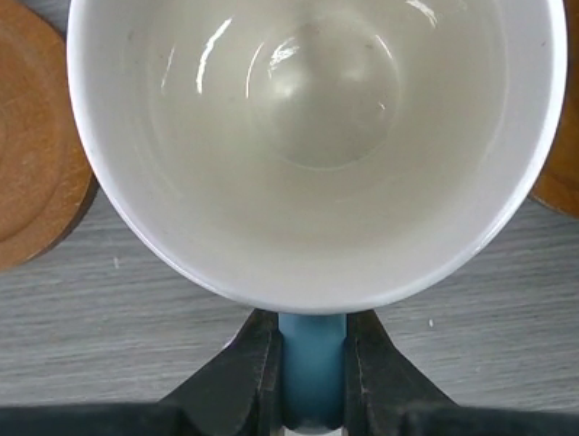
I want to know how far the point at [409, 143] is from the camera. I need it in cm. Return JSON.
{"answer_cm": 12.6}
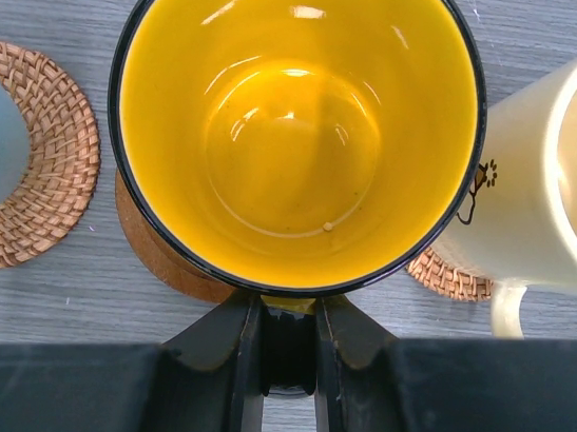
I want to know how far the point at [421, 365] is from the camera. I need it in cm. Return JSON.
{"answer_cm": 3.9}
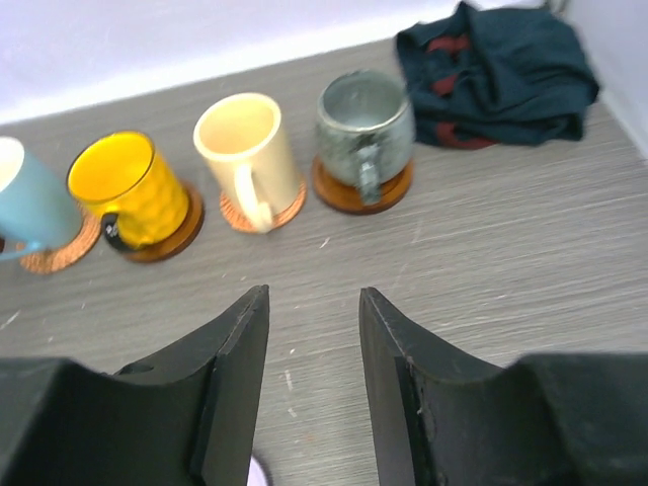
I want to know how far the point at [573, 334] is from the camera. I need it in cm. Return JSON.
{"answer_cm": 32.1}
